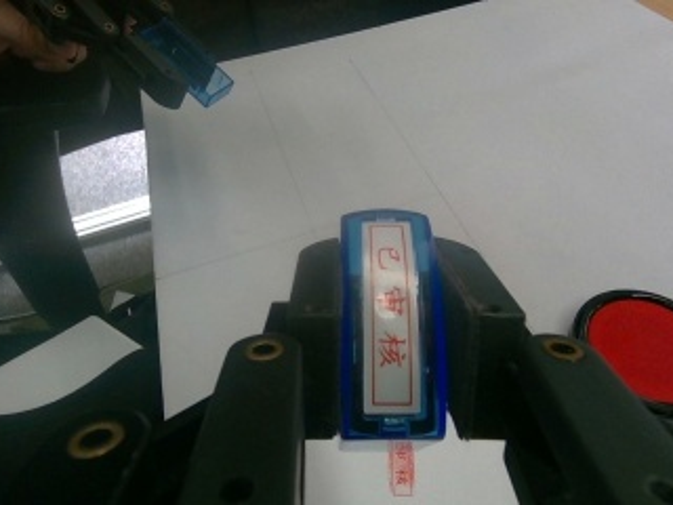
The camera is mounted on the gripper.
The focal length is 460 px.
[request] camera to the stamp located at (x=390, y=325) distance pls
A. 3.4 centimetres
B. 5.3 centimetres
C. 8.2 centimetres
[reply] C
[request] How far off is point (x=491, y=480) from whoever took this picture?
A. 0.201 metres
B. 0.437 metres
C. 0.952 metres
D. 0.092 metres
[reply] A
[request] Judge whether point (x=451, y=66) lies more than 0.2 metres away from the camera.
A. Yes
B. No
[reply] A
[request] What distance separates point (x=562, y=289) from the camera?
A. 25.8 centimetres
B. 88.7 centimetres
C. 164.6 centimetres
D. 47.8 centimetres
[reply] A
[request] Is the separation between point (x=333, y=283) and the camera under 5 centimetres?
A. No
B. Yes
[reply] A
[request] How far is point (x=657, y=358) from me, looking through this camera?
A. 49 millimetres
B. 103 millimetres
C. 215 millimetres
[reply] C
